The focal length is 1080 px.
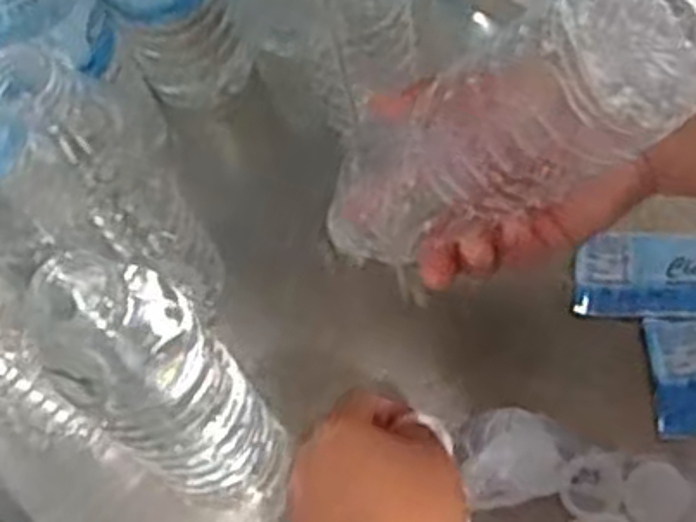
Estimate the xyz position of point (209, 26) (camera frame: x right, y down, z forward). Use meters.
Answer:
(-0.070, -0.121, 0.578)

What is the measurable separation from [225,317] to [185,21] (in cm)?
15.3

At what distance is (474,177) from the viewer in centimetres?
39.7

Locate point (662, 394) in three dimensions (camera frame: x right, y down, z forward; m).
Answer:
(0.161, 0.069, 0.540)

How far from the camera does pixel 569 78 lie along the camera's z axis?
342 millimetres

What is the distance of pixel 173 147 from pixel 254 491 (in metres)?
0.21

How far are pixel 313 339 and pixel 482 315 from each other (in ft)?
0.30

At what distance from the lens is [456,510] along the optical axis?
43.1 cm

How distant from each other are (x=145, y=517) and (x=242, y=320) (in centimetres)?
11.3

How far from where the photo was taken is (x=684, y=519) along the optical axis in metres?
0.50

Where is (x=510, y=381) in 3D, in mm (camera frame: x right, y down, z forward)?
(86, 63, 564)

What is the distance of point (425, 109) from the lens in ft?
1.37

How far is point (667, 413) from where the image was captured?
536 mm

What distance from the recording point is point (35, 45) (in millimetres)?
525

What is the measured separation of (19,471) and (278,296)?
0.536ft

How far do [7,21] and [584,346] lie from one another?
32.0 centimetres

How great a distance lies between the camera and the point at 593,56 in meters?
0.34

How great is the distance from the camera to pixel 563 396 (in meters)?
0.56
